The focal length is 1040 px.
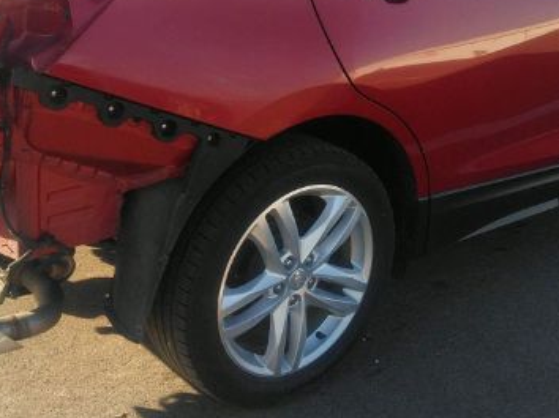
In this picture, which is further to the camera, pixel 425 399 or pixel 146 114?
pixel 425 399

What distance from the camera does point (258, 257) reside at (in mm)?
3193

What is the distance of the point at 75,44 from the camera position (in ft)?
8.48

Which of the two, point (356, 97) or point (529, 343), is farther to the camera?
point (529, 343)

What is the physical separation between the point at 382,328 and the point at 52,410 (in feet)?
3.92

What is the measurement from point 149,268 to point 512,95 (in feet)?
4.87

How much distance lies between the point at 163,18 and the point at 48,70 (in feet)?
1.09

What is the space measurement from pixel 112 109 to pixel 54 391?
111 cm

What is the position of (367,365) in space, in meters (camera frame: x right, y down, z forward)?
(0.30, 0.52, 3.58)

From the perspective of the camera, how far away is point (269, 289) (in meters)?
3.19

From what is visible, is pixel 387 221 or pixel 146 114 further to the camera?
pixel 387 221

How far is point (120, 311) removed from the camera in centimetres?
302

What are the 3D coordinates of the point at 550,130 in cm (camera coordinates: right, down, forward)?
(102, -29, 386)

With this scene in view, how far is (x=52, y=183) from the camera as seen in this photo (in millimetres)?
2736

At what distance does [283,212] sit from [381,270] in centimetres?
52

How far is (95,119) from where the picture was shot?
267 centimetres

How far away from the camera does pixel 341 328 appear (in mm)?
3434

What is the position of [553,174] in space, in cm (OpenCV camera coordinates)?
(105, -13, 398)

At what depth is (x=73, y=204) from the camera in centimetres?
279

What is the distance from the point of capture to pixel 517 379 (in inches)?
138

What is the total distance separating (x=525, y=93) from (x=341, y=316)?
3.41ft
